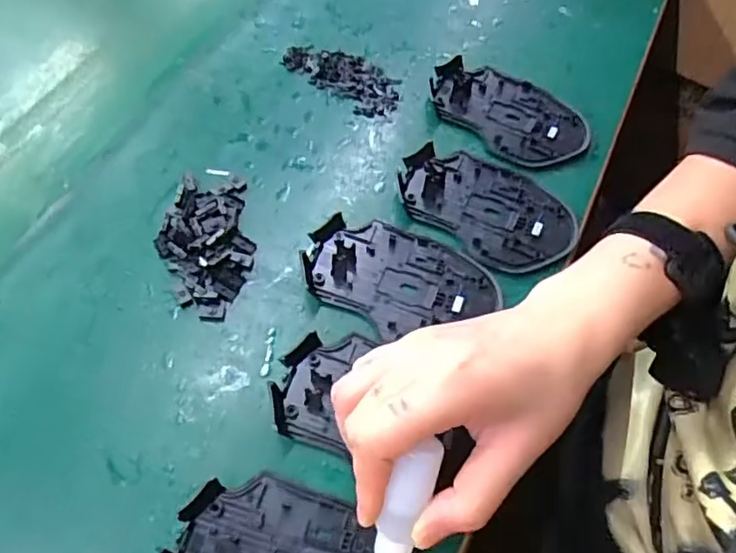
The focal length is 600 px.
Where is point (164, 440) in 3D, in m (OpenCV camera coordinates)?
(-0.102, 0.082, 0.308)

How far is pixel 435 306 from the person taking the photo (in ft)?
1.15

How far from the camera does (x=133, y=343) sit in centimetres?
33.5

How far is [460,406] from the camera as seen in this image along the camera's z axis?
0.787ft

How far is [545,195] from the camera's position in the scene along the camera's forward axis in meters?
0.39

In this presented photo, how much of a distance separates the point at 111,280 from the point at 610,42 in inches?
16.39

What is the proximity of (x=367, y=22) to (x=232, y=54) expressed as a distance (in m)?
0.11

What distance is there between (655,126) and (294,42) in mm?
466

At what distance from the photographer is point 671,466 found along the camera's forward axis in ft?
1.09

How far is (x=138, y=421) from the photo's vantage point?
31.2 cm

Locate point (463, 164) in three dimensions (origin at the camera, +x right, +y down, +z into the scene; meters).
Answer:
(0.065, -0.075, 0.402)

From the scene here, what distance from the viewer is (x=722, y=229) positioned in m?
0.31

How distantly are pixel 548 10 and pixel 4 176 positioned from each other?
1.391 feet

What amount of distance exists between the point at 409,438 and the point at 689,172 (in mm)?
232

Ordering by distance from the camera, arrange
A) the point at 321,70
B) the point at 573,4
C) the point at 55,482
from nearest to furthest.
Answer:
the point at 55,482 < the point at 321,70 < the point at 573,4

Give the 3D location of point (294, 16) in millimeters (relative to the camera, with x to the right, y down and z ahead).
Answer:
(-57, -204, 475)

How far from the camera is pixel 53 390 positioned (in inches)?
12.54

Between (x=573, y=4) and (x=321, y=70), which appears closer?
(x=321, y=70)

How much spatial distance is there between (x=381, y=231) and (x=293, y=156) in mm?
83

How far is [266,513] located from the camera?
0.954ft

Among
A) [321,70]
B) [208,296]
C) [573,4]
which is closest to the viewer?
[208,296]

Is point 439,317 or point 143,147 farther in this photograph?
point 143,147

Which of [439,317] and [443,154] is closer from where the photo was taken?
[439,317]
